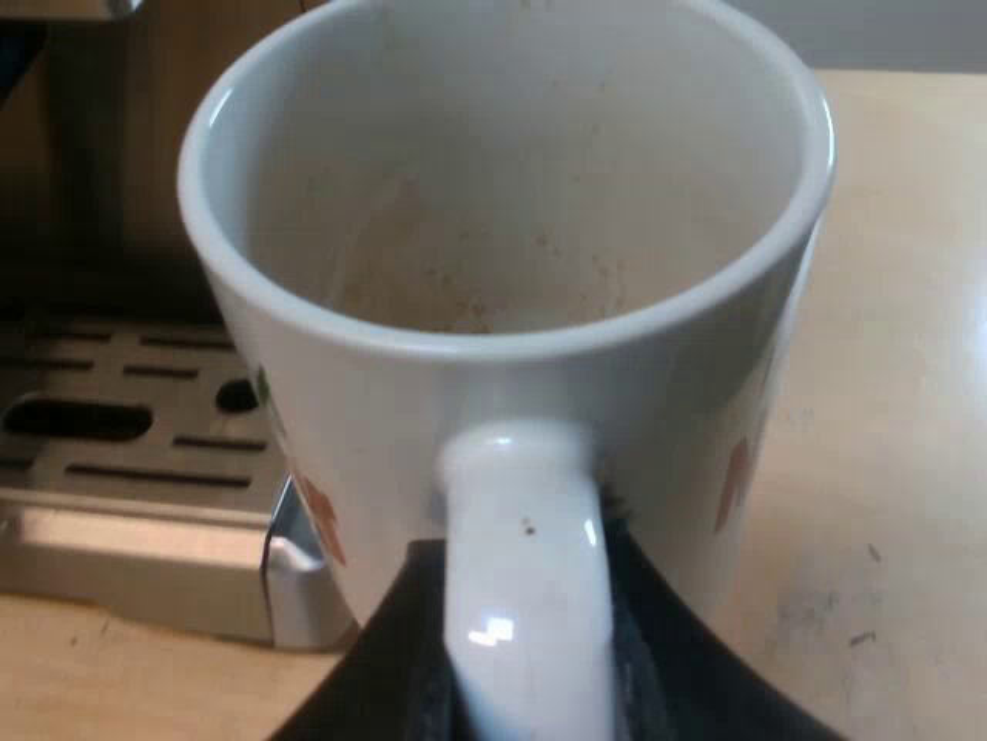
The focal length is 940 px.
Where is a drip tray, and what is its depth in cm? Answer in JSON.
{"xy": [124, 417], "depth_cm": 34.9}
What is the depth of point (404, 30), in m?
0.146
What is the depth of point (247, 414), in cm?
34.1
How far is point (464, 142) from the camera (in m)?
0.161
